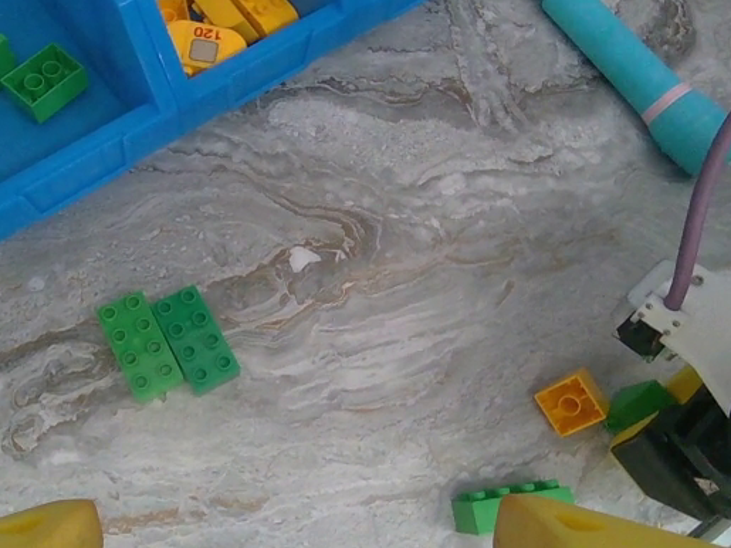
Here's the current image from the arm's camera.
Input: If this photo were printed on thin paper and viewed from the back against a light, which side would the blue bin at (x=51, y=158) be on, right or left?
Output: right
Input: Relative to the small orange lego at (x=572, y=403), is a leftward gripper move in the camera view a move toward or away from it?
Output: away from
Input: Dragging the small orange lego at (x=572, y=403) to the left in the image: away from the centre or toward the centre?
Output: toward the centre
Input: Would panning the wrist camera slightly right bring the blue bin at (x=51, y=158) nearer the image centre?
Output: no
